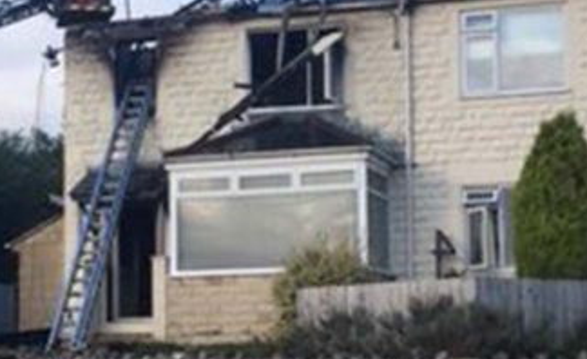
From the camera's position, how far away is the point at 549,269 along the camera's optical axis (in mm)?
19891

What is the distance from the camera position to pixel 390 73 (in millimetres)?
27253

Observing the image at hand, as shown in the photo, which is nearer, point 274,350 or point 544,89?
point 274,350

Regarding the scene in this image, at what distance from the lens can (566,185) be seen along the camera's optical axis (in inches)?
786

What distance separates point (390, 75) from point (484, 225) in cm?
307

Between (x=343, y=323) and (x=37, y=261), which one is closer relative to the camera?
(x=343, y=323)

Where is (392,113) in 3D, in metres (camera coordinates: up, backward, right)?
(1.13, -27.19, 1.69)

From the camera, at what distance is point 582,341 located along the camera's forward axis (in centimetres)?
1752

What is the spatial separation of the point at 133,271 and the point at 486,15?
7.72 meters

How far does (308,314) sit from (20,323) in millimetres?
11412

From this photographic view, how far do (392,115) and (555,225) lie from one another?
7674 millimetres

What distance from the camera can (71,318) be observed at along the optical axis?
25.7 m

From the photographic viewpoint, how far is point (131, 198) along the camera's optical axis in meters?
27.7

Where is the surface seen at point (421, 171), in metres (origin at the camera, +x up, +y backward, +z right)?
(0.14, -26.87, 2.16)

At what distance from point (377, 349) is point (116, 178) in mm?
10770

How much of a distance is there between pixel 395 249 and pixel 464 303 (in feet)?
31.1

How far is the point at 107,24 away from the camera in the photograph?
28.8 metres

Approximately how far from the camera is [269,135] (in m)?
26.4

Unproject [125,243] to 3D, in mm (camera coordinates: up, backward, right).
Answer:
(-1162, -28434, -3026)

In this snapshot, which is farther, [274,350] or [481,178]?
[481,178]

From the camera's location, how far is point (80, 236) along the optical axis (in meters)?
27.0
